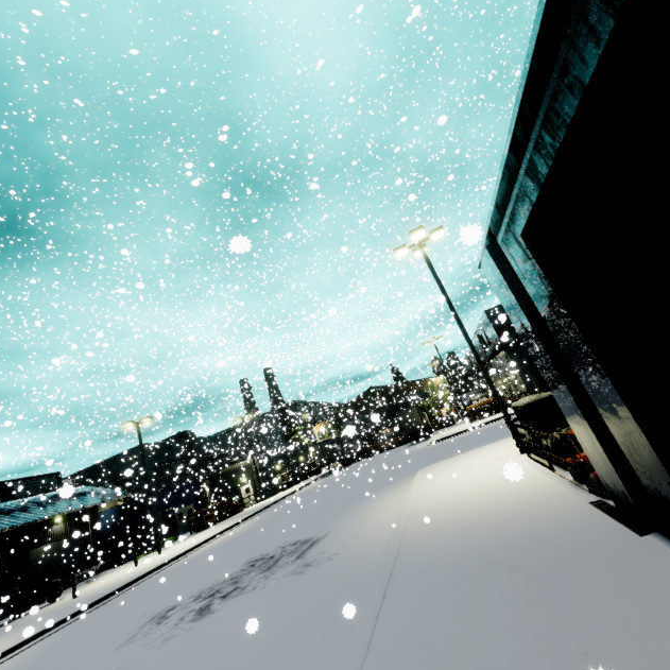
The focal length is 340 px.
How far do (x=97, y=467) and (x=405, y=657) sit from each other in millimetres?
44522

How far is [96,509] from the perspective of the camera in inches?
1434

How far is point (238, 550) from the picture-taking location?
16168 millimetres

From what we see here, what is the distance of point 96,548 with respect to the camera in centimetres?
3467

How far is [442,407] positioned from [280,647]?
52872mm

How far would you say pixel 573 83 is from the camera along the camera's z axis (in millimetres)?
2914

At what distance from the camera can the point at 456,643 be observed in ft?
12.8

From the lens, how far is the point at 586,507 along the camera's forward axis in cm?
615

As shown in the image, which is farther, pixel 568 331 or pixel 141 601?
pixel 141 601

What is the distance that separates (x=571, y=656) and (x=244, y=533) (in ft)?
70.6

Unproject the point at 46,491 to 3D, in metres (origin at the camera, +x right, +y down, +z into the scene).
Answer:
(-30.49, 16.52, 35.69)

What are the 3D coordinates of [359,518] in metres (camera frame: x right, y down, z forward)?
(0.96, 7.21, 13.28)

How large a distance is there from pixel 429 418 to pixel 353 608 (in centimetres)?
5465

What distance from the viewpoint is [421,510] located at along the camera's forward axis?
10.1 meters

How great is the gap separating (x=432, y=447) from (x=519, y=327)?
84.9 ft

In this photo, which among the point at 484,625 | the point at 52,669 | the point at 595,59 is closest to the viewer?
the point at 595,59

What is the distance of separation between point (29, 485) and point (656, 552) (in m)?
48.2

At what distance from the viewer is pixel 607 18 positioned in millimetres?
2376

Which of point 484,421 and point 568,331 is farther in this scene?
point 484,421

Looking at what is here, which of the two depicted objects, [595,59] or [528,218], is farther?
[528,218]

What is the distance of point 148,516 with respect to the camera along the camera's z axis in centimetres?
864

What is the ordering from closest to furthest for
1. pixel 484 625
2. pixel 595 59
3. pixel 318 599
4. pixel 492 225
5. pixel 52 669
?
pixel 595 59
pixel 484 625
pixel 492 225
pixel 318 599
pixel 52 669

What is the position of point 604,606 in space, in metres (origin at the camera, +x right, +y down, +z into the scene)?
(2.87, 2.90, 3.62)
